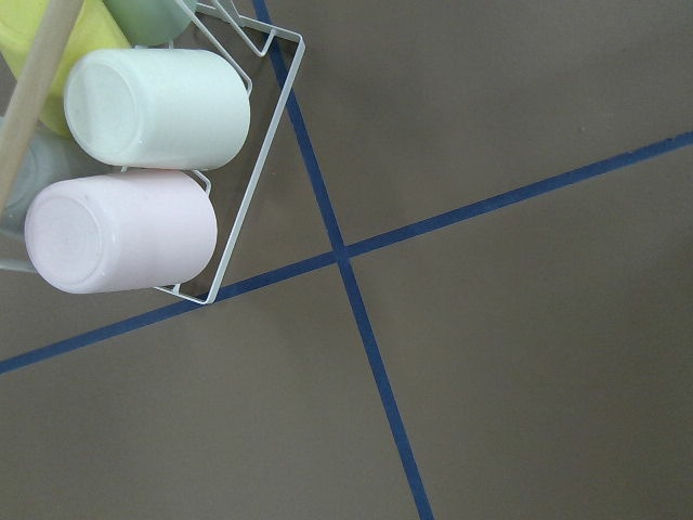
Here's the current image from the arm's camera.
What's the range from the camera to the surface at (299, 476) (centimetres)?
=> 39.0 cm
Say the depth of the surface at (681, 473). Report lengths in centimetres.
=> 36.3 cm
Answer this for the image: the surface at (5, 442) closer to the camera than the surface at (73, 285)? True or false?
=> false
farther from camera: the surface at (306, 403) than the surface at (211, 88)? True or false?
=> true
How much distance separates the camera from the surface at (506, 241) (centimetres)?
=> 38.7 cm
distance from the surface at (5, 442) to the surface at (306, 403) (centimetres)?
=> 25.5 cm
